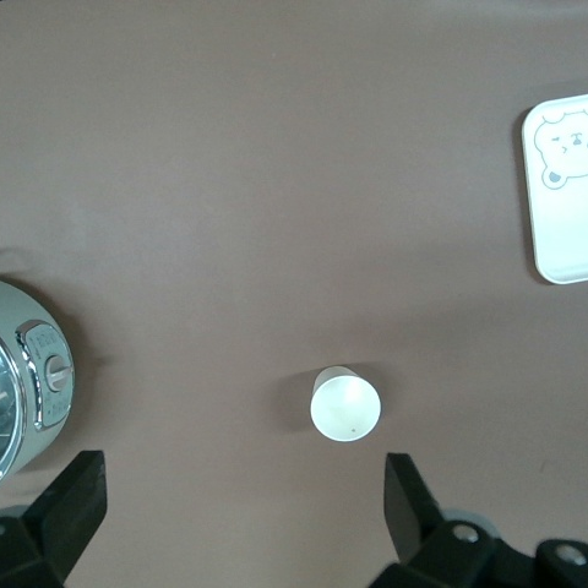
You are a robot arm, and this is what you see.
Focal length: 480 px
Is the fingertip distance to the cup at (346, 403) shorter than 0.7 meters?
Yes.
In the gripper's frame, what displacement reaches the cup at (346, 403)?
Right: 0.089 meters, down: 0.086 meters, forward: 0.360 meters.
